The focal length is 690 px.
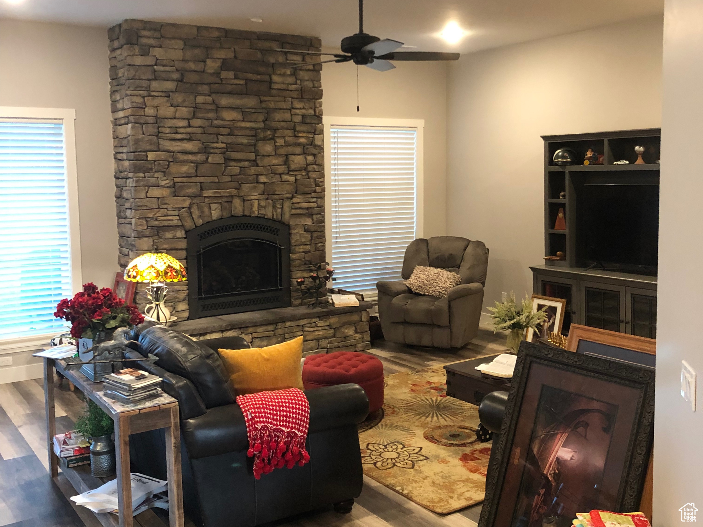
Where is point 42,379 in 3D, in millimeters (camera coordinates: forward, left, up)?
(6165, 2780, -1047)

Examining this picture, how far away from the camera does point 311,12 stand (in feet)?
18.9

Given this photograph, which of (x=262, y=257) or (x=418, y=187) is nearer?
(x=262, y=257)

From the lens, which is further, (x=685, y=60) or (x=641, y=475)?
(x=641, y=475)

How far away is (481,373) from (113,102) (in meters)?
4.10

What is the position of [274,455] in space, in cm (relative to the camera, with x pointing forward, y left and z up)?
(326, 37, -91)

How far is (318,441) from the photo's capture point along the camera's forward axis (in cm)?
345

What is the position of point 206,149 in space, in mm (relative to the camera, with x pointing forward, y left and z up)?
(6254, 1327, 1043)

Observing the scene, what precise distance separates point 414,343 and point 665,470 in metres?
4.87

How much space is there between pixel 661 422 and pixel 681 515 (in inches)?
14.0

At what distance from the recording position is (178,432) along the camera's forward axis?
10.3ft

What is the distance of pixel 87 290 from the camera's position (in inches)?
148

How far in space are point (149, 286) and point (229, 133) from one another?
1.61 m

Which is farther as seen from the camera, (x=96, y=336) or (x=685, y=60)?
(x=96, y=336)

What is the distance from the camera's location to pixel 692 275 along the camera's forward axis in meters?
1.72

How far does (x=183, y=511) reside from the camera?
10.7 ft

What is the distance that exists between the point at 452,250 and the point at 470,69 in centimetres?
220

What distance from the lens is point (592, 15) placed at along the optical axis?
6066 millimetres

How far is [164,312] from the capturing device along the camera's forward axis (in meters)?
5.33

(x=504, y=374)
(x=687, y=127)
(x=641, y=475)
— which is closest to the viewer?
(x=687, y=127)

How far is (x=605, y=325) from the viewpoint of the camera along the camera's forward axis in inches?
249

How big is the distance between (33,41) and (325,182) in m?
3.10

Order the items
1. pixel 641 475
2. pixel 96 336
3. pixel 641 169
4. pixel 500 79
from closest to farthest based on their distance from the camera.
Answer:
pixel 641 475, pixel 96 336, pixel 641 169, pixel 500 79
